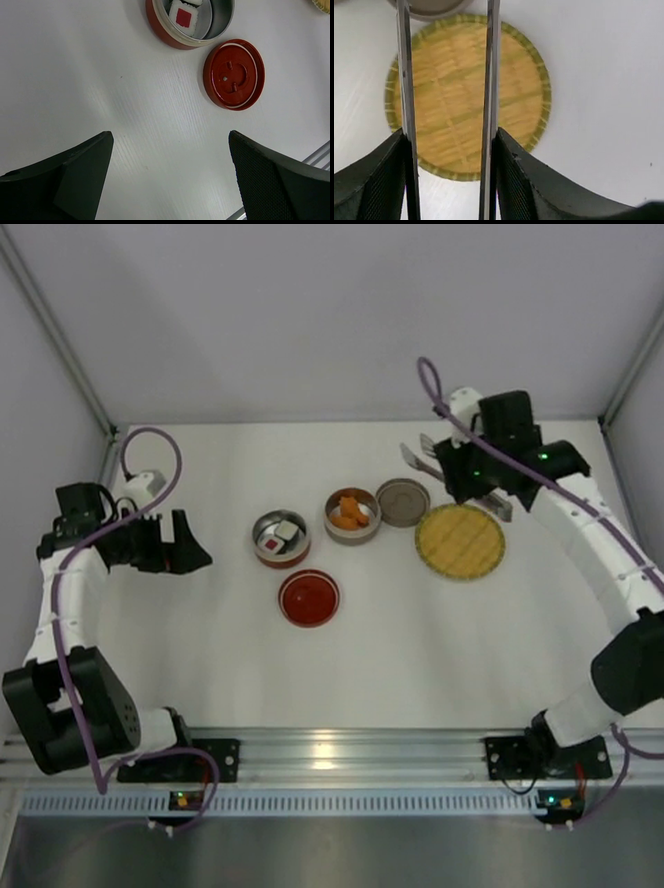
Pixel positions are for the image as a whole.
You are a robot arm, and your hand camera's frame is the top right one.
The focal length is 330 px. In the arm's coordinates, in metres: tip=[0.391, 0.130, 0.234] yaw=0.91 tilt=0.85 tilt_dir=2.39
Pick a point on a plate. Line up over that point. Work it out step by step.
Plate: pixel (525, 86)
Going straight down, the gripper lands at: (432, 102)
Gap right in the image ≈ 0.102 m
Gap up in the image ≈ 0.019 m
Image right, in the arm's axes = (cos(yaw), sin(yaw)) = (cos(0.91), sin(0.91)) = (0.614, 0.790)
Image up, in the arm's axes = (-sin(yaw), cos(yaw)) = (-0.790, 0.614)
Move = gap right * image right + gap up * image up = 0.102 * (0.614, 0.790) + 0.019 * (-0.790, 0.614) = (0.048, 0.092) m
Goal = tip + move = (0.391, 0.130) + (0.048, 0.092) = (0.439, 0.222) m
Distance to move = sqrt(0.048^2 + 0.092^2) = 0.104 m
Already lined up (within 0.02 m)? 0.104 >= 0.02, so no
